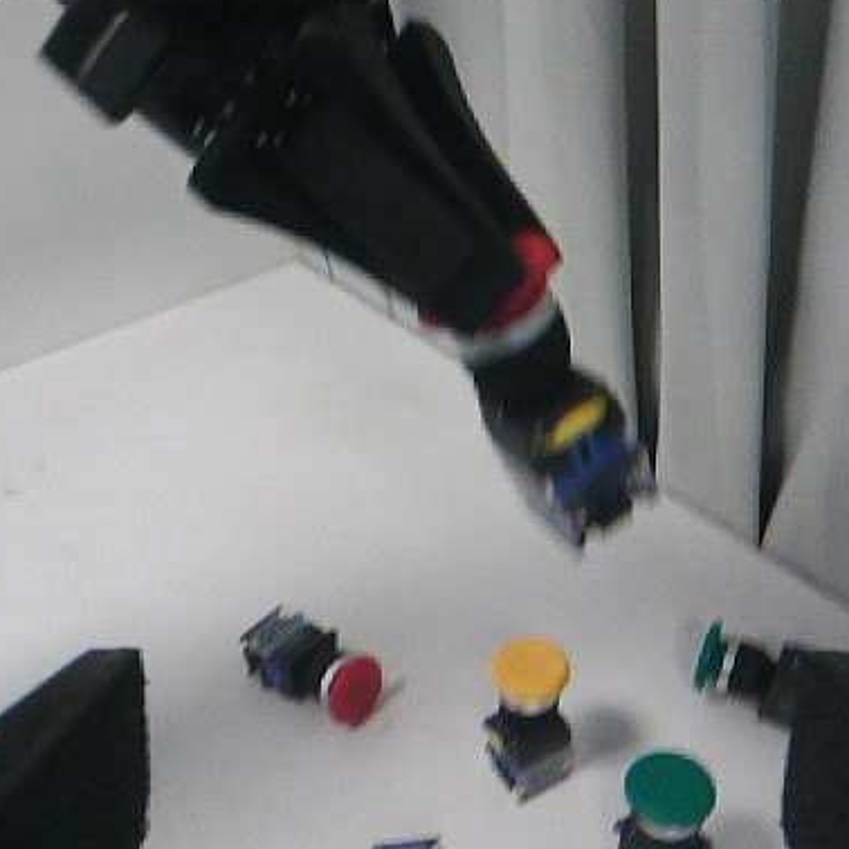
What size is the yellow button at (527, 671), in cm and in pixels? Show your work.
Physical size ≈ 3.6 cm
Opposite edges: (493, 671), (569, 671)
Size in the image = 569 − 493 = 76 px
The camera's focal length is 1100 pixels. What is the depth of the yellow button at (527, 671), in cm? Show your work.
Distance from the camera = focal length × physical size ÷ size in the image = 1100 × 3.6 ÷ 76 = 52.1 cm
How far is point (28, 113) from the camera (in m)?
0.817
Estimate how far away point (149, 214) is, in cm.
91.6
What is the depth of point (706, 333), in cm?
62.8
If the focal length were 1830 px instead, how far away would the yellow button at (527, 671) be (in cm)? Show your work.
Distance from the camera = focal length × physical size ÷ size in the image = 1830 × 3.6 ÷ 76 = 86.7 cm
